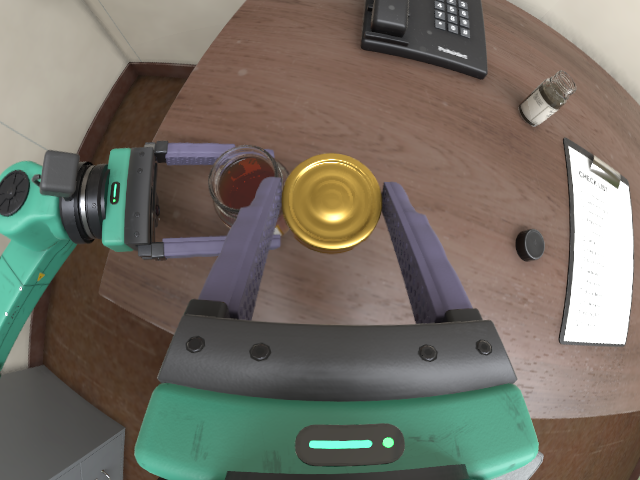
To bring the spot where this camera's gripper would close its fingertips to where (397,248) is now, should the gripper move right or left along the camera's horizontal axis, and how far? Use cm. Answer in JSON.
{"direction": "right", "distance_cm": 2.8}

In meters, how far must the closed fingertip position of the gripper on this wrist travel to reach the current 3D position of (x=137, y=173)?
0.156

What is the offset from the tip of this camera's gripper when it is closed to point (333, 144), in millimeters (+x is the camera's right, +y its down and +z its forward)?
(8, -78, 139)

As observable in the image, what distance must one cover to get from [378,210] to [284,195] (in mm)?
53

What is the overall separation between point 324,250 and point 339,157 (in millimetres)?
55

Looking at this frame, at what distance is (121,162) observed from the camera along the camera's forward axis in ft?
0.606

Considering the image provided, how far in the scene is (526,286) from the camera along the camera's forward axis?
0.284 meters

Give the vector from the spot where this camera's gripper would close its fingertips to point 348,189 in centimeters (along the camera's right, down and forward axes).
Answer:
(0.9, 0.0, -0.6)

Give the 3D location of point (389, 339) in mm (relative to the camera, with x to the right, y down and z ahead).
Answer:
(16, 23, 60)

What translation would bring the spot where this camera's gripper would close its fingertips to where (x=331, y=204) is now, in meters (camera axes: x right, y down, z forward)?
(-0.001, 0.009, -0.009)

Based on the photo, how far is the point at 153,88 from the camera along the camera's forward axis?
44.36 inches

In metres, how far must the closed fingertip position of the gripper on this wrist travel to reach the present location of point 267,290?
0.151

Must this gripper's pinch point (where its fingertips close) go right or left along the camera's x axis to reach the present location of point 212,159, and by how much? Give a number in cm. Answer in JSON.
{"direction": "left", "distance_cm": 10.3}

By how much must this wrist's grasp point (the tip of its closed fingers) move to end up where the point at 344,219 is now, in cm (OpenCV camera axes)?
(0.7, 1.7, -0.9)

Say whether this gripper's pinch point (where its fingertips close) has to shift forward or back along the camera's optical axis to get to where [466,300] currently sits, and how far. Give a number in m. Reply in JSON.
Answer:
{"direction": "back", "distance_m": 0.082}

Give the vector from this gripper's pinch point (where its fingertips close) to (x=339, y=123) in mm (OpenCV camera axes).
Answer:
(15, -106, 143)

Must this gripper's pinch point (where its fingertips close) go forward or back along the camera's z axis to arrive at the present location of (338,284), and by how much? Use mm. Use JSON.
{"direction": "forward", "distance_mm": 116}

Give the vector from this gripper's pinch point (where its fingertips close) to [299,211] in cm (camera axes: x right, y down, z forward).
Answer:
(-1.8, 1.3, -0.9)

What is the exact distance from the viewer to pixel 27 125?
62.3 centimetres

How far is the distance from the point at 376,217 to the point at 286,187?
0.174ft
